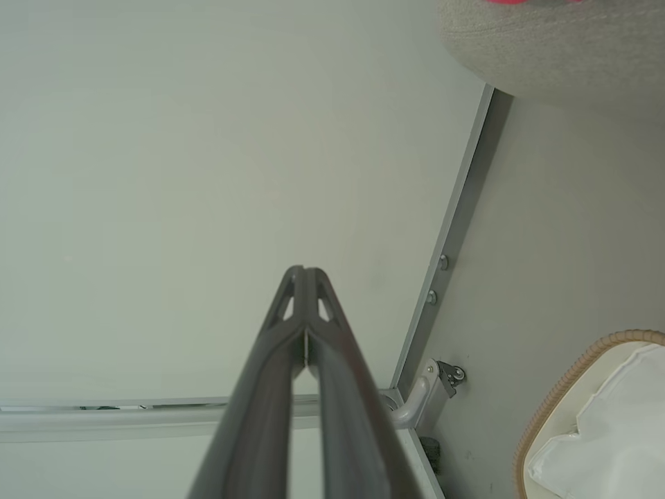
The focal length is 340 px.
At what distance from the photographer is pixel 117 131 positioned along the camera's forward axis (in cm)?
52.0

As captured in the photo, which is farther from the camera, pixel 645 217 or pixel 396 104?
pixel 396 104

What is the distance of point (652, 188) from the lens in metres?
0.444

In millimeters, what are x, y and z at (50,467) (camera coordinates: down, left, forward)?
(459, 588, 629)

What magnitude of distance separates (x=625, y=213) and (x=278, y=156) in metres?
0.509

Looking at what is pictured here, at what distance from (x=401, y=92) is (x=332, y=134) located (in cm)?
13.5

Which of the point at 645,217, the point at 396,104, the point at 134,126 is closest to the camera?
the point at 645,217

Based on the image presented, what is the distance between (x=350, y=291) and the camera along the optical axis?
77.8cm

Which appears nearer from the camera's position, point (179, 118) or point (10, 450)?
point (179, 118)

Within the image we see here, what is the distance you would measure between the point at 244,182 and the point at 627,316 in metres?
0.595

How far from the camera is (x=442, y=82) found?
603 millimetres

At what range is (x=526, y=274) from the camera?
63.0 cm

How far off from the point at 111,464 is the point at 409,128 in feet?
2.975

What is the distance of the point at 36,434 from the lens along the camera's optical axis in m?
0.674

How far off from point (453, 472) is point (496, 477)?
0.152 m

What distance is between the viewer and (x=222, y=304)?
72.1 cm

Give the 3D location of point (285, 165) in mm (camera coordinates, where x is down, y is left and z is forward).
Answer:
(-151, 85, 613)

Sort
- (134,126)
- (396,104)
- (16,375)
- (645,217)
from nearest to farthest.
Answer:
(645,217) → (134,126) → (396,104) → (16,375)

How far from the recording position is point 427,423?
90.3 centimetres

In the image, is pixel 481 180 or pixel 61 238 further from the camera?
pixel 481 180

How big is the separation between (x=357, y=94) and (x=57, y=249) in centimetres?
61.7

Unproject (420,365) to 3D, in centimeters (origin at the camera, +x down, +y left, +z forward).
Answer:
(31.7, -23.8, 95.3)

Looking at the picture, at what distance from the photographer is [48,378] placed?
710mm
